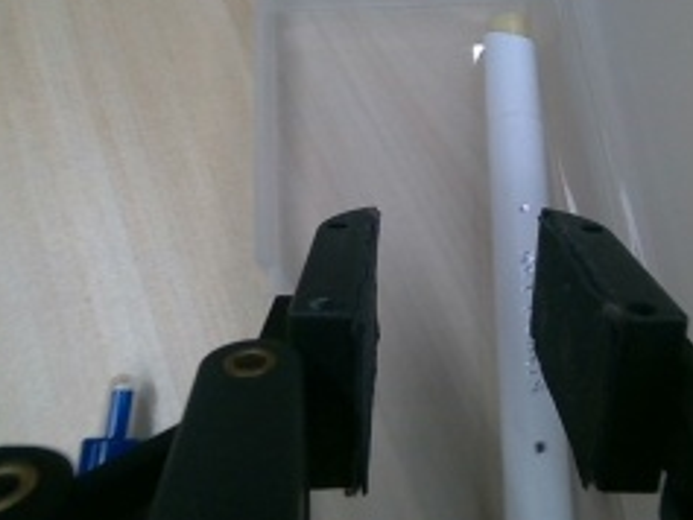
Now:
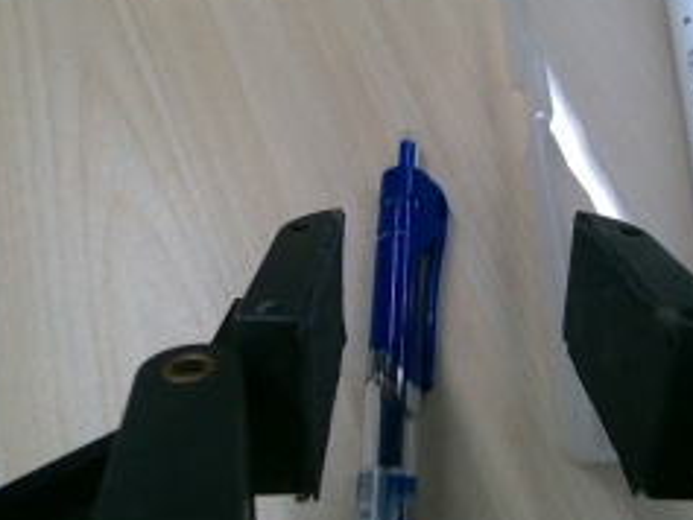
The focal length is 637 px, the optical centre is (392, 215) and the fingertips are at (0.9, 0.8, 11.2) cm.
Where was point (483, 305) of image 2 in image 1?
out of view
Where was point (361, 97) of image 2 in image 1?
[83, 311]
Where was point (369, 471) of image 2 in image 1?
out of view
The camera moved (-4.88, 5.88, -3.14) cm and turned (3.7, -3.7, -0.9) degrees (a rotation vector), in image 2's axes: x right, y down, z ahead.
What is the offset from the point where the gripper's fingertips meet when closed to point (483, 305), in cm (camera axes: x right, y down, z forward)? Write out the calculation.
Match in image 1: out of view, so can't triangulate
Depth ≈ 14.6 cm
Right of the camera = (x − centre x) × depth / focal length = (483 − 392) × 14.6 / 637 = 2.1 cm
Down from the camera = (y − centre y) × depth / focal length = (305 − 215) × 14.6 / 637 = 2.1 cm
From the fingertips = (right, down, depth) − fingertips = (2.1, 2.1, 14.6) − (0.9, 0.8, 11.2) = (1.2, 1.3, 3.4) cm
Is that point where the fingertips would close? no
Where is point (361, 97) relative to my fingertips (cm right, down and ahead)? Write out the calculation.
Match in image 1: (83, 311)
Lens distortion: small
Without the rotation = (83, 311) rotated by (-3.7, 3.7, 0.9) degrees = (127, 346)
Shift in y = 346 − 97 = 249 px
Pixels from centre = 346 − 215 = 131 px
Depth = (focal length × move down − pixels from centre × move ahead) / shift = (637 × 5.88 − 131 × (-3.14)) / 249 = (3745.56 − (-411.34)) / 249 = 4156.9 / 249 = 16.7 cm
Right of the camera = (x − centre x) × depth / focal length = (361 − 392) × 16.7 / 637 = -0.8 cm
Down from the camera = (y − centre y) × depth / focal length = (97 − 215) × 16.7 / 637 = -3.1 cm
From the fingertips = (right, down, depth) − fingertips = (-0.8, -3.1, 16.7) − (0.9, 0.8, 11.2) = (-1.7, -3.9, 5.5) cm
Is that point where the fingertips would close? no
